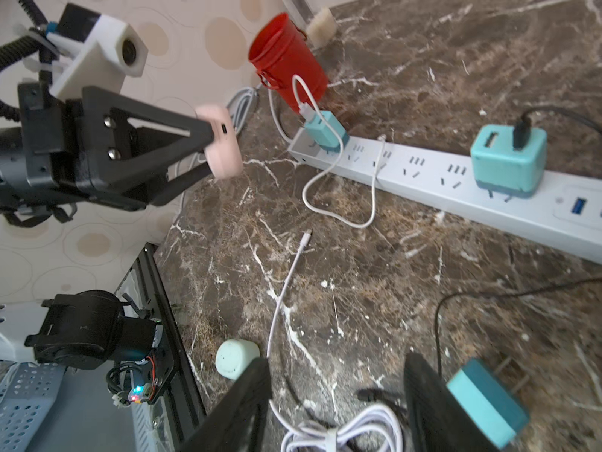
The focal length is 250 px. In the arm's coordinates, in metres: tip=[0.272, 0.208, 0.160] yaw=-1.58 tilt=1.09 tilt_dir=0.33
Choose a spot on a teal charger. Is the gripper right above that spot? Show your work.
Teal charger: at (324, 132)
Going straight down, the gripper lands at: (437, 377)
Gap right in the picture ~ -0.070 m
Gap up in the picture ~ 0.239 m
Picture right, in the arm's axes = (cos(yaw), sin(yaw)) = (cos(-1.58), sin(-1.58)) = (-0.009, -1.000)
Picture up, in the arm's axes = (-sin(yaw), cos(yaw)) = (1.000, -0.009)
Move = gap right * picture right + gap up * picture up = -0.070 * (-0.009, -1.000) + 0.239 * (1.000, -0.009) = (0.240, 0.068) m
Target = tip + move = (0.272, 0.208) + (0.240, 0.068) = (0.512, 0.276) m
Distance to move = sqrt(0.240**2 + 0.068**2) = 0.249 m
Lined up (within 0.02 m)? 0.249 >= 0.02, so no
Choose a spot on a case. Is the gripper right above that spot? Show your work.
Case: at (220, 141)
Going straight down, the gripper lands at: (437, 377)
Gap right in the picture ~ -0.099 m
Gap up in the picture ~ 0.151 m
Picture right, in the arm's axes = (cos(yaw), sin(yaw)) = (cos(-1.58), sin(-1.58)) = (-0.009, -1.000)
Picture up, in the arm's axes = (-sin(yaw), cos(yaw)) = (1.000, -0.009)
Move = gap right * picture right + gap up * picture up = -0.099 * (-0.009, -1.000) + 0.151 * (1.000, -0.009) = (0.152, 0.098) m
Target = tip + move = (0.272, 0.208) + (0.152, 0.098) = (0.424, 0.306) m
Distance to move = sqrt(0.152**2 + 0.098**2) = 0.181 m
Lined up (within 0.02 m)? 0.181 >= 0.02, so no
